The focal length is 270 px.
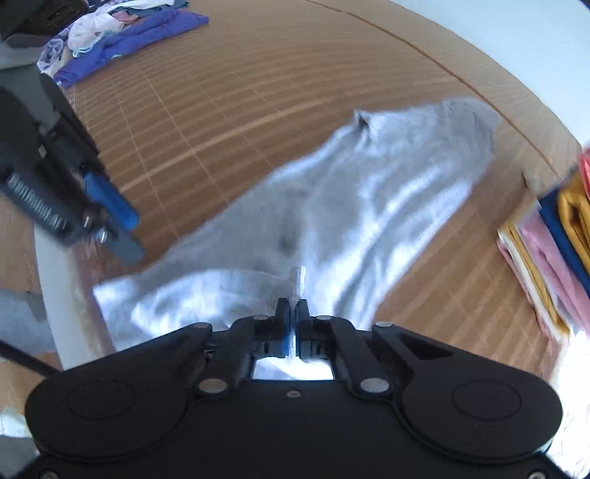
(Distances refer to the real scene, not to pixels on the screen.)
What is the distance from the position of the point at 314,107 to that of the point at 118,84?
0.385 metres

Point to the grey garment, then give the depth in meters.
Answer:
[368,192], 0.302 meters

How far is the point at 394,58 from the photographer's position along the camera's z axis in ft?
1.734

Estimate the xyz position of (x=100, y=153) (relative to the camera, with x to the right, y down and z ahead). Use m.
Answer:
(-0.270, -0.131, 0.306)

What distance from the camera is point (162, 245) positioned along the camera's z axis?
0.861ft

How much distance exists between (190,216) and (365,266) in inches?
7.52

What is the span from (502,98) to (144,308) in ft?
3.536

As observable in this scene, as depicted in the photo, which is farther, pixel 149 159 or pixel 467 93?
pixel 467 93

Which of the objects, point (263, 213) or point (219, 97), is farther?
point (219, 97)

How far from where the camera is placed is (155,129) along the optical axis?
0.330m

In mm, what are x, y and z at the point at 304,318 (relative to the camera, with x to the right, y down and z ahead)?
(6, 30, 109)

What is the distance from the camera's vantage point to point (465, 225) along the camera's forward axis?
1.021ft

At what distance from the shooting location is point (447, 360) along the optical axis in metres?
0.063

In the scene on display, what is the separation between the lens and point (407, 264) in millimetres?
275

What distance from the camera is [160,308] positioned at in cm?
18.1

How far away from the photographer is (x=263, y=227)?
269 mm

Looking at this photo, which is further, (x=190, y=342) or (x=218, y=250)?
(x=218, y=250)

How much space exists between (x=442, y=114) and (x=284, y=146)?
0.331 metres
